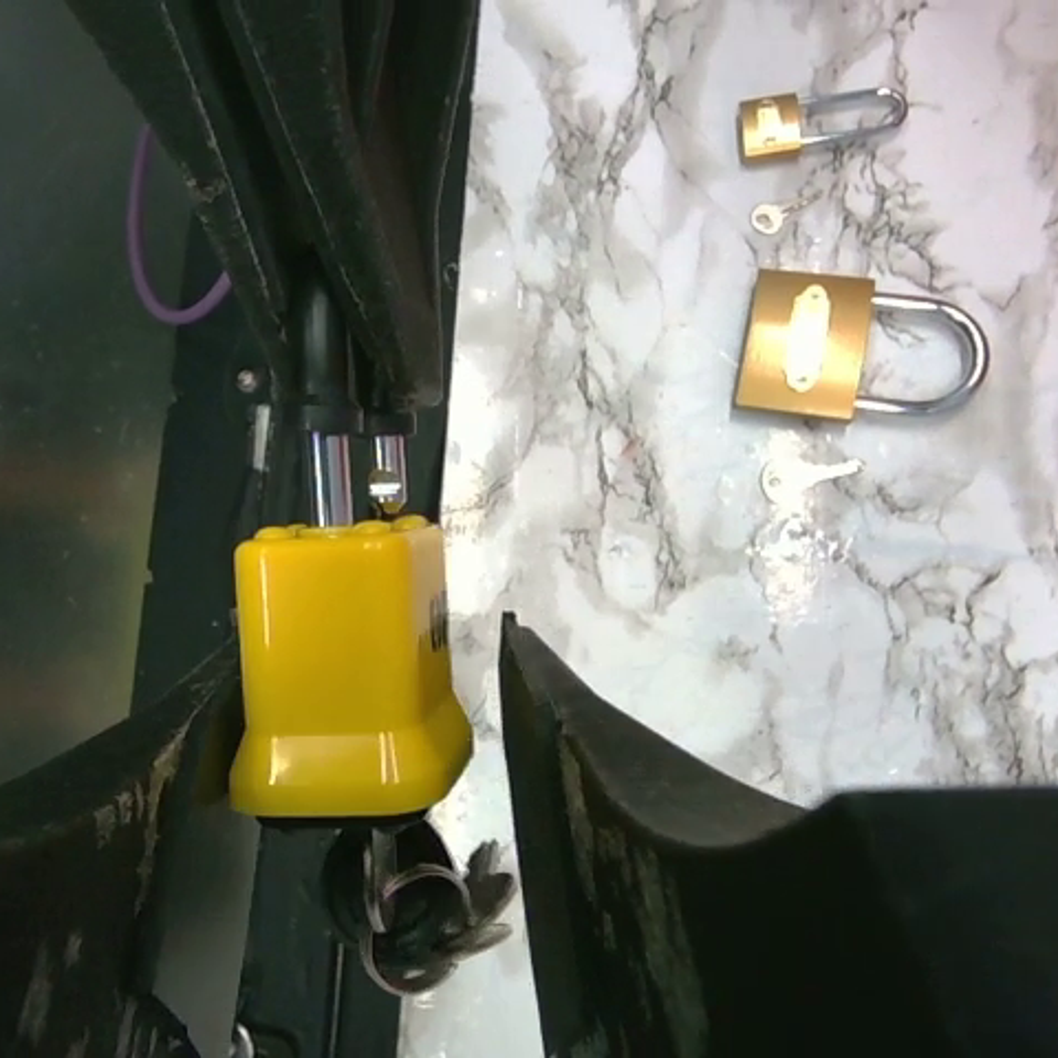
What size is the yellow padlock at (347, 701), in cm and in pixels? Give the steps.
True span ≈ 3.4 cm
Edges: (341, 528), (352, 816)
Span in the image = √((352 - 341)² + (816 - 528)²) = 288 px
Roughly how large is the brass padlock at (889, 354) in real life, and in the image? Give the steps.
True span ≈ 10.0 cm
Edges: (746, 336), (985, 366)
Span in the image = √((985 - 746)² + (366 - 336)²) = 241 px
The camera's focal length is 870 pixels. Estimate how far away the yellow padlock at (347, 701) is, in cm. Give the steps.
Depth = focal length · true span / span in the image = 870 · 3.4 / 288 = 10.3 cm
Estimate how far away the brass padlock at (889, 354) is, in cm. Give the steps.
Depth = focal length · true span / span in the image = 870 · 10.0 / 241 = 36.1 cm
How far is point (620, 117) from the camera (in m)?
0.442
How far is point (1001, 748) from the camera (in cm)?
35.0
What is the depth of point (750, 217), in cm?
41.5
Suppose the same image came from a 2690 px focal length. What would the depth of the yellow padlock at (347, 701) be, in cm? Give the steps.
Depth = focal length · true span / span in the image = 2690 · 3.4 / 288 = 31.8 cm
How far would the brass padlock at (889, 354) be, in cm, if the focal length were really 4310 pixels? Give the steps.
Depth = focal length · true span / span in the image = 4310 · 10.0 / 241 = 178.8 cm
